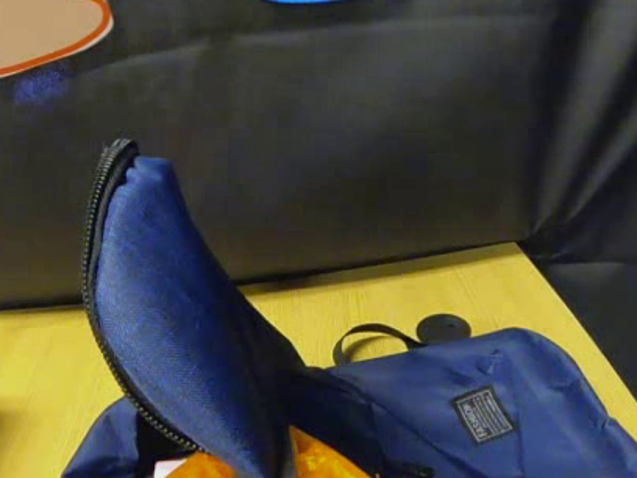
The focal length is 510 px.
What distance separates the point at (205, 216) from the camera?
0.459 meters
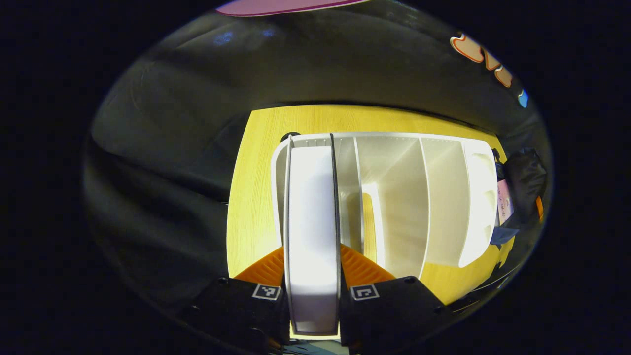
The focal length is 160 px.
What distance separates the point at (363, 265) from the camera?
0.096 meters
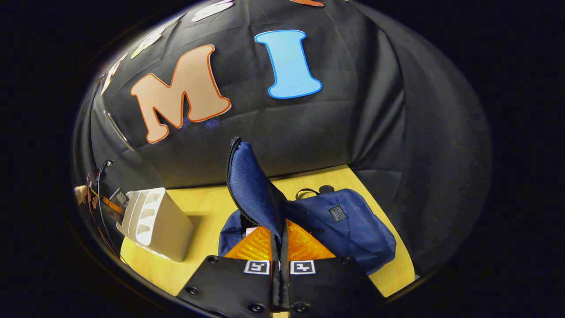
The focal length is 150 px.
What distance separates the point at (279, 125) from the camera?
0.394 meters
